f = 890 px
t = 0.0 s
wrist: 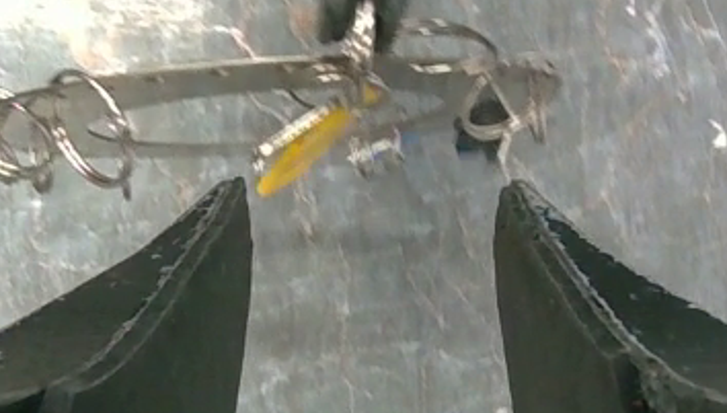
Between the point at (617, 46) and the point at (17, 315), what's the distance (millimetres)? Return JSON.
{"result_mm": 273}
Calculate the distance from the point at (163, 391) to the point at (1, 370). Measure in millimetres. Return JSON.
{"result_mm": 19}
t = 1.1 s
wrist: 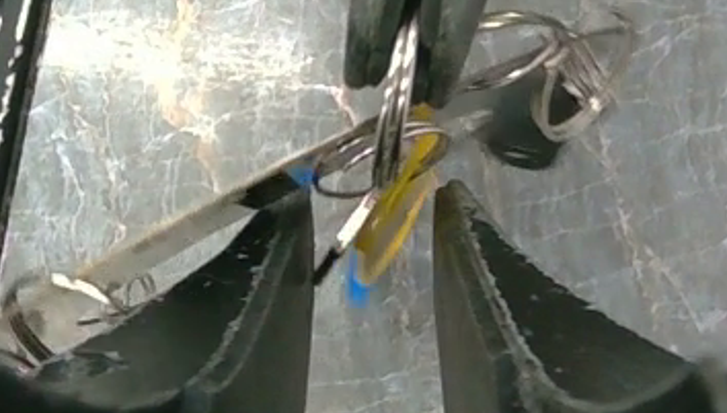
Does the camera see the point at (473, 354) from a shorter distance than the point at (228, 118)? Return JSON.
{"result": true}
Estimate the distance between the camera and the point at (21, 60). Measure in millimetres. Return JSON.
{"result_mm": 320}
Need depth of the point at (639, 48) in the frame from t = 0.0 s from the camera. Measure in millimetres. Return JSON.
{"result_mm": 396}
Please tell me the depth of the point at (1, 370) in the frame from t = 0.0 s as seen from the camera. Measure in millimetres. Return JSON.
{"result_mm": 75}
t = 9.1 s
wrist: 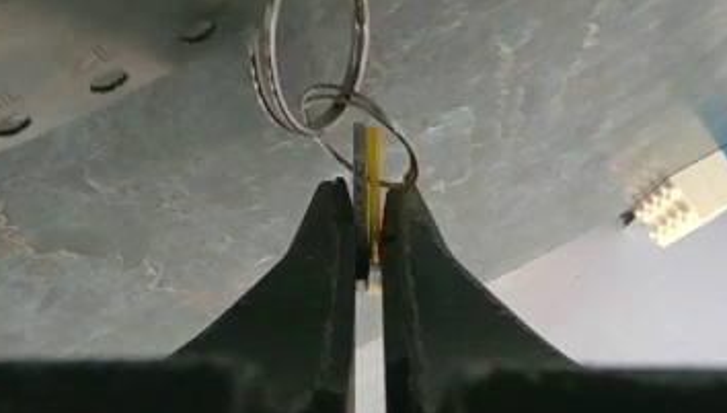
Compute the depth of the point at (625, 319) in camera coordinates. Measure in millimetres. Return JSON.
{"result_mm": 612}
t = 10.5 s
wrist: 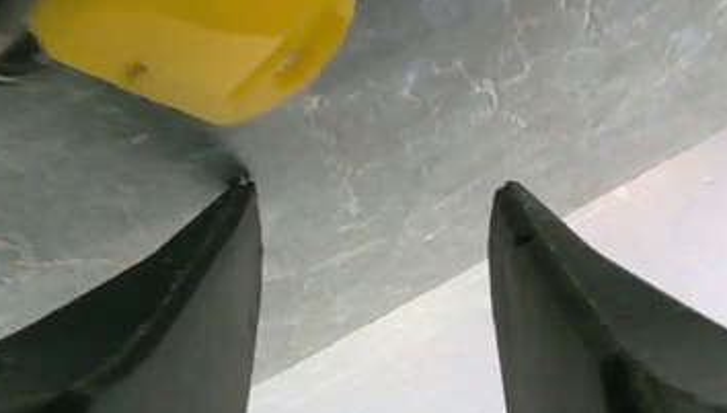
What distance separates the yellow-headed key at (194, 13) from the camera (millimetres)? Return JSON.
{"result_mm": 79}
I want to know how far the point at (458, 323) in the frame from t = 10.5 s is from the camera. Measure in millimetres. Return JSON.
{"result_mm": 481}
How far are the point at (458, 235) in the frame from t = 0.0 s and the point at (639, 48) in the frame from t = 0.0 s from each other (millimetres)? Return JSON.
{"result_mm": 122}
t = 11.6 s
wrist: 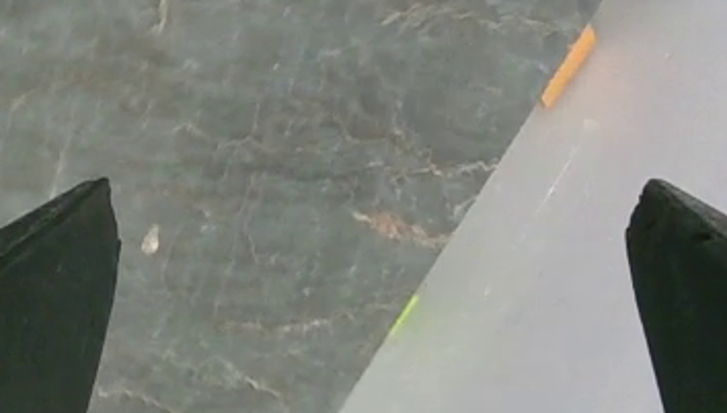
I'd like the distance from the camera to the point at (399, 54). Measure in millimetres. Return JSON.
{"result_mm": 346}
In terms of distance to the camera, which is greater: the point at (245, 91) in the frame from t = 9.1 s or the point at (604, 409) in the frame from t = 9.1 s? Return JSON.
{"result": "point at (245, 91) in the frame from t = 9.1 s"}
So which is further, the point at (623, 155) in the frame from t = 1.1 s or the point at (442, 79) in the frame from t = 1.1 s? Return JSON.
{"result": "point at (623, 155) in the frame from t = 1.1 s"}
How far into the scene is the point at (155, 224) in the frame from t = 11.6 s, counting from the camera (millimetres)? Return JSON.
{"result_mm": 301}
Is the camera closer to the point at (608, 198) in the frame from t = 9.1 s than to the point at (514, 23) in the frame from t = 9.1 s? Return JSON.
{"result": false}
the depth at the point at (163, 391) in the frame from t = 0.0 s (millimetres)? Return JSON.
{"result_mm": 90}
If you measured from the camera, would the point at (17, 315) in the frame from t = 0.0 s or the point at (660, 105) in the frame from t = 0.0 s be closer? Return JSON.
{"result": "point at (17, 315) in the frame from t = 0.0 s"}
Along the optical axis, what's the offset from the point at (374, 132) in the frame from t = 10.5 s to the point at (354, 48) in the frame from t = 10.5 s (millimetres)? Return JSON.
{"result_mm": -40}
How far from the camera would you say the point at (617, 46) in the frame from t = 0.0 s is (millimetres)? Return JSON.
{"result_mm": 393}
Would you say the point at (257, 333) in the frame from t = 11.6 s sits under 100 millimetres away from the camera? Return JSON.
{"result": false}
